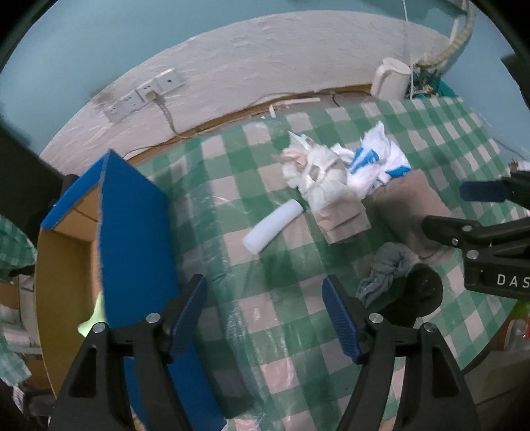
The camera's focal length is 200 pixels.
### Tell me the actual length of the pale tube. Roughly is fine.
7cm

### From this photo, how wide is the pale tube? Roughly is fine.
2cm

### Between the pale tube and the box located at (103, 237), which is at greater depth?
the pale tube

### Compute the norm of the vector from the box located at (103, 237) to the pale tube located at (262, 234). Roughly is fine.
15cm

